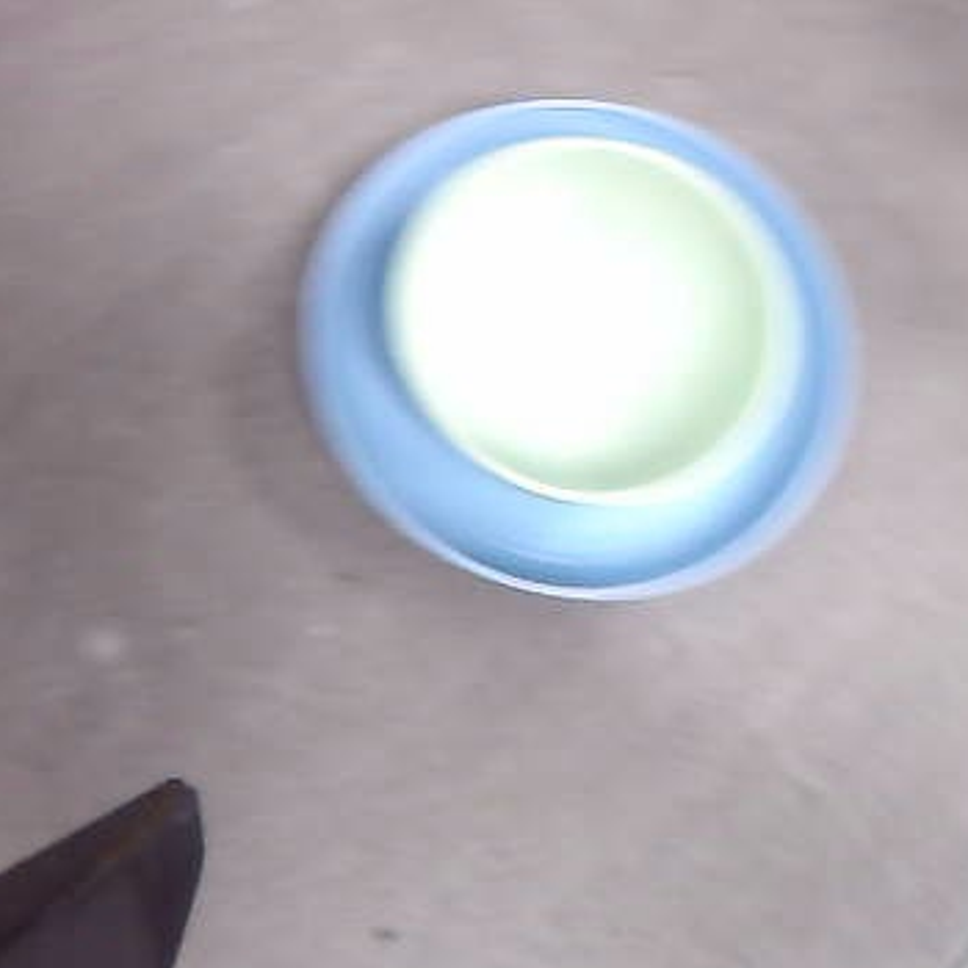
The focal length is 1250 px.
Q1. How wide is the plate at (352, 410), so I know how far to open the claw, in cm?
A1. About 20.7cm.

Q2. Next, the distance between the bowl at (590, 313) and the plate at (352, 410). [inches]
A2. It comes to 4.0in.

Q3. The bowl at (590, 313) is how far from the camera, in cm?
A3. Maybe 49.8cm.

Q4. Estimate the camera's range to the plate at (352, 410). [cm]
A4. Depth: 45.4cm.

